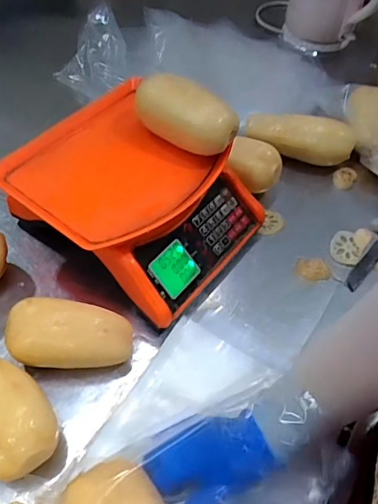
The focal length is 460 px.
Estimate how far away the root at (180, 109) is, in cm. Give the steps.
Edges: (138, 85), (232, 141)
True span ≈ 14.0 cm
Apparent span = sqrt((232 - 138)^2 + (141 - 85)^2) = 109 px
Distance from the camera = focal length * true span / apparent span = 460 * 14.0 / 109 = 59.1 cm
